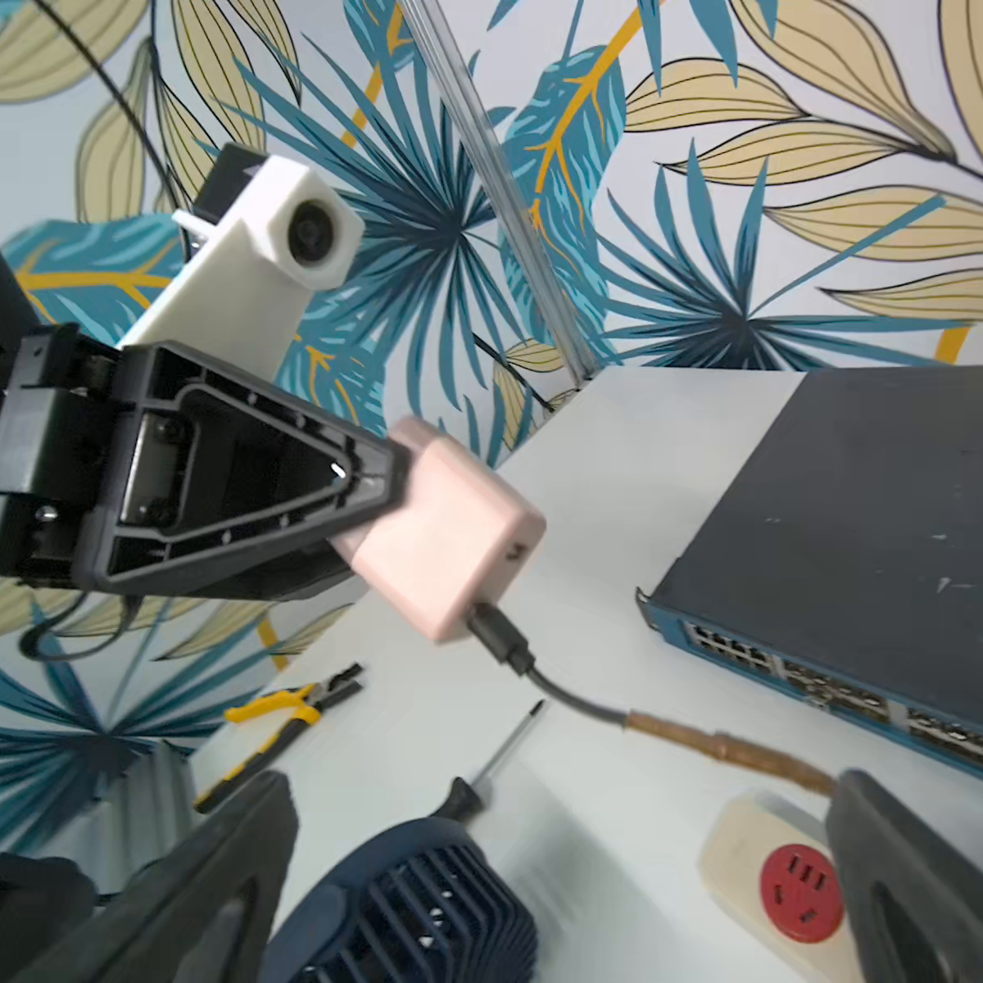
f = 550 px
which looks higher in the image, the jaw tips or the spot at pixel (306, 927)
The jaw tips.
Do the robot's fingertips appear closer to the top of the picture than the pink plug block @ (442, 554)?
No.
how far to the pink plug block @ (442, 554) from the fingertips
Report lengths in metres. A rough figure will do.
0.06 m.
